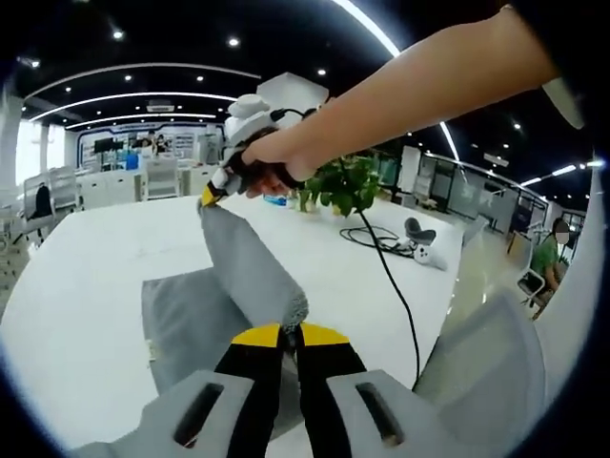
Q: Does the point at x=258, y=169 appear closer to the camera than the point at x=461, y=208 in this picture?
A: yes
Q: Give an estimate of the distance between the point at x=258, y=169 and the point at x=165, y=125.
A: 6.83 m
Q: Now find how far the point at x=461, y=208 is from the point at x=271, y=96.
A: 6.37 m
